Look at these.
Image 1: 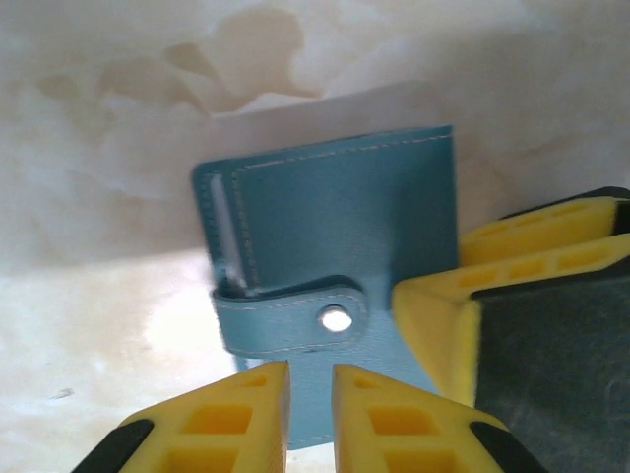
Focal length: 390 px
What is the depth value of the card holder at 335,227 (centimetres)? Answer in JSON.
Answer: {"result_cm": 11.4}
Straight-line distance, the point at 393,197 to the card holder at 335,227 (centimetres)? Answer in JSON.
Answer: {"result_cm": 1.9}
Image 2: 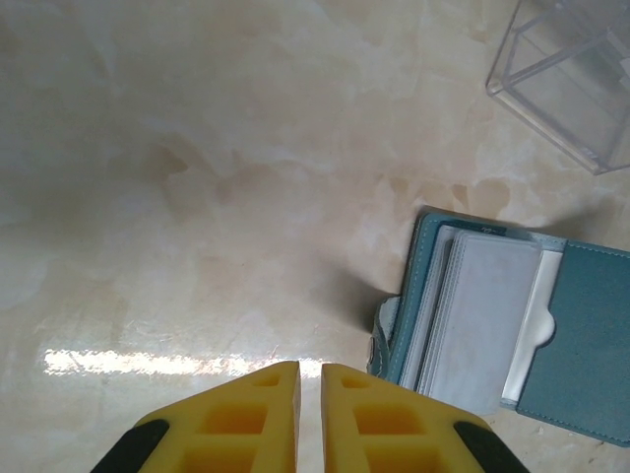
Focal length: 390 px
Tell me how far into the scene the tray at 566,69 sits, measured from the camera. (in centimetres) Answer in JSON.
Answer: {"result_cm": 19.8}
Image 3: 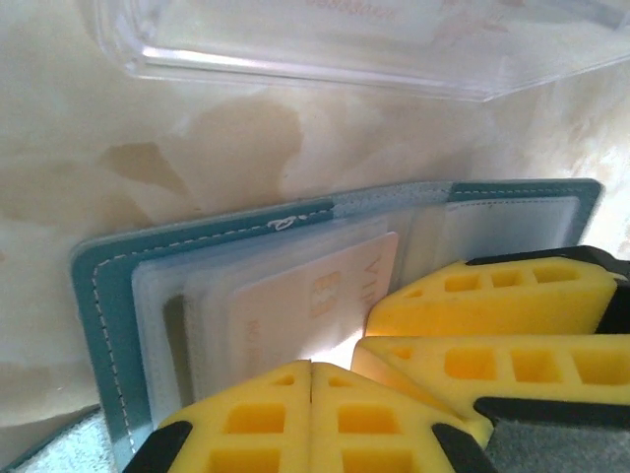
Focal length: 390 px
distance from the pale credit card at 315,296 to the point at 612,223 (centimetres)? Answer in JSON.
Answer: {"result_cm": 22.6}
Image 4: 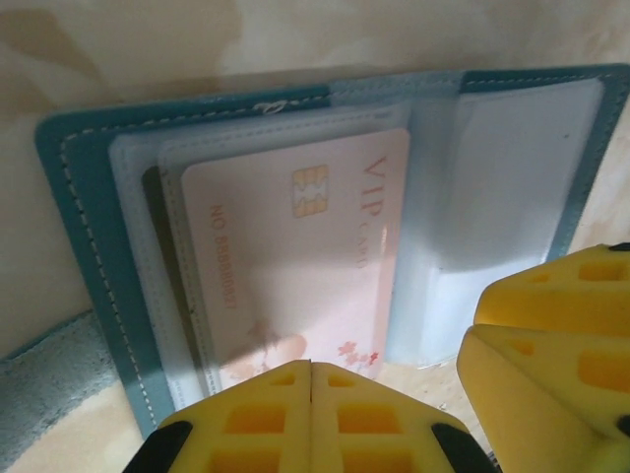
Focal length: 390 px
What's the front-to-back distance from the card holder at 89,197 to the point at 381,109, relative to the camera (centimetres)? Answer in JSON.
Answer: {"result_cm": 2.1}
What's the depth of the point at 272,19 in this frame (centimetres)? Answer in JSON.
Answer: {"result_cm": 7.7}
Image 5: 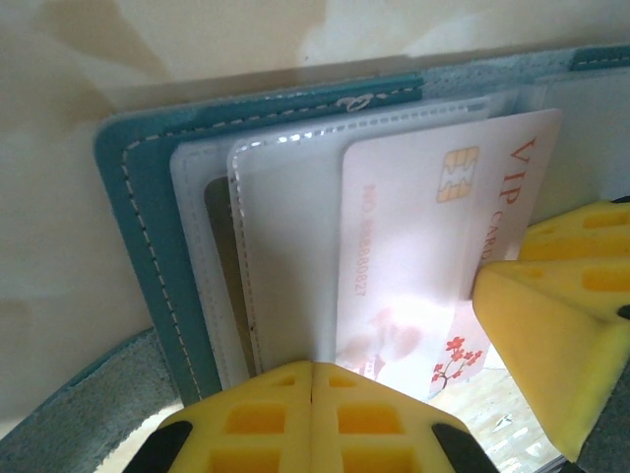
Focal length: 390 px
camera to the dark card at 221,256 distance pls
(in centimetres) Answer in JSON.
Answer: {"result_cm": 6.7}
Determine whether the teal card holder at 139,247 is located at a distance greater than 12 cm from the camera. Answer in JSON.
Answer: {"result": false}
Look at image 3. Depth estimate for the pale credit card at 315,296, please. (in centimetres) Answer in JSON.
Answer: {"result_cm": 9.5}
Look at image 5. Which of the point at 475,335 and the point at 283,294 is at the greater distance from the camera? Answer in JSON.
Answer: {"result": "point at 475,335"}
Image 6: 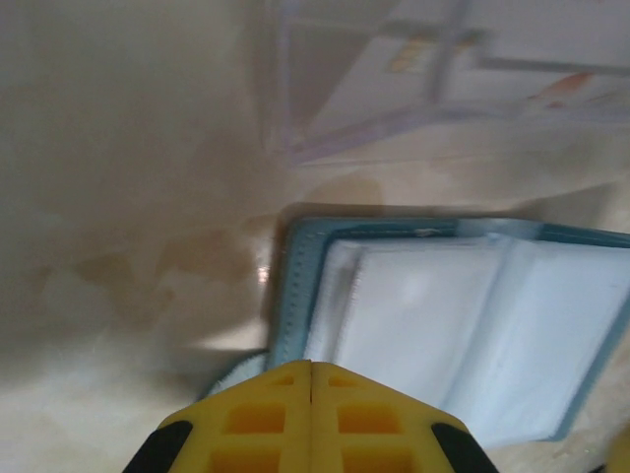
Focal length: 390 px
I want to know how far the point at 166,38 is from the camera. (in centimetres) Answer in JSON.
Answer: {"result_cm": 6.9}
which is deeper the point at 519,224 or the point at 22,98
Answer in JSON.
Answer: {"result": "point at 519,224"}
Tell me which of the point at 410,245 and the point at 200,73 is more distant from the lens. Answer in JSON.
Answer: {"result": "point at 410,245"}
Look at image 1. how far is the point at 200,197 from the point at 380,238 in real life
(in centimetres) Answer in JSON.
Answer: {"result_cm": 5.7}
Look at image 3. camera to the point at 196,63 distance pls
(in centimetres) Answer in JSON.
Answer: {"result_cm": 6.9}
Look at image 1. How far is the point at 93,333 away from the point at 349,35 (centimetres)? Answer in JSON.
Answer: {"result_cm": 12.8}
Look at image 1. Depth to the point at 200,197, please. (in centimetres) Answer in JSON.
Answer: {"result_cm": 12.0}
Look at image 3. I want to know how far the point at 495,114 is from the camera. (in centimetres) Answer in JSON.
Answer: {"result_cm": 12.3}
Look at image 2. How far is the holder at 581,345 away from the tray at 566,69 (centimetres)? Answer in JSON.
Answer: {"result_cm": 14.7}
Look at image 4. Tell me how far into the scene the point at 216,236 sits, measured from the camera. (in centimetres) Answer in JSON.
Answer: {"result_cm": 8.1}
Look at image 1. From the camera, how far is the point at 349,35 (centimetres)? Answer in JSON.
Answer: {"result_cm": 11.7}
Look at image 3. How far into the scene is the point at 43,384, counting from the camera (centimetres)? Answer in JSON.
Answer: {"result_cm": 7.6}
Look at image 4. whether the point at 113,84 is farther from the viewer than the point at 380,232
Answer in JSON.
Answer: {"result": false}
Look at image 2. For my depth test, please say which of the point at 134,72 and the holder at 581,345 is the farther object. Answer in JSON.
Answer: {"result": "holder at 581,345"}
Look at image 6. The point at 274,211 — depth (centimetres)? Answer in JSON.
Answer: {"result_cm": 9.4}
